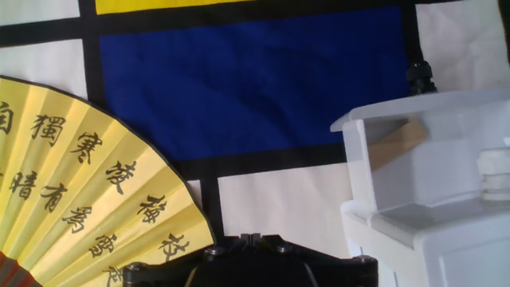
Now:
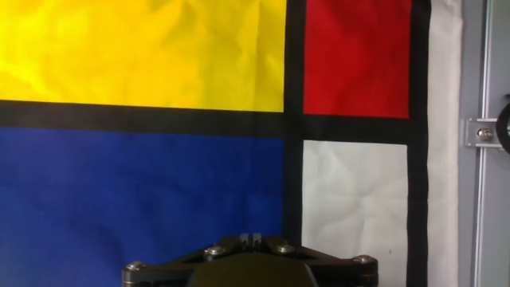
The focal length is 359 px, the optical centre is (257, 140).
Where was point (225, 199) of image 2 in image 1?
[360, 62]
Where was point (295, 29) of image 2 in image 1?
out of view
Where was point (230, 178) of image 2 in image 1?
[360, 44]
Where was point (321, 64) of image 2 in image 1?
out of view
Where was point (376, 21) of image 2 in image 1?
out of view
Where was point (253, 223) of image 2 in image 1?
[385, 78]
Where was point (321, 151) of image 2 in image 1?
[431, 12]
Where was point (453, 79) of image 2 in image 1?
out of view
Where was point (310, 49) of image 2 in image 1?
out of view
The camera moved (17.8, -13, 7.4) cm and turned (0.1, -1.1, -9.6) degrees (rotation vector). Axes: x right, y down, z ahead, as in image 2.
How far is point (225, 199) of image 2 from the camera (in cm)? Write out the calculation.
Match in image 1: (360, 62)
Lens distortion: small
Corrected for the turn = (360, 62) rotated by (-0.1, 1.1, 9.6) degrees = (379, 81)
Parallax in x = 379 - 225 = 154 px
Pixels from centre = 379 - 257 = 122 px
Depth = (focal length × move right - pixels from centre × move ahead) / parallax = (359 × 17.8 - 122 × 7.4) / 154 = (6390.2 - 902.8) / 154 = 5487.4 / 154 = 35.6 cm
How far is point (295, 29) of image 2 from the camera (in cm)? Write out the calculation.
Match in image 1: out of view, so can't triangulate
Depth ≈ 36.7 cm
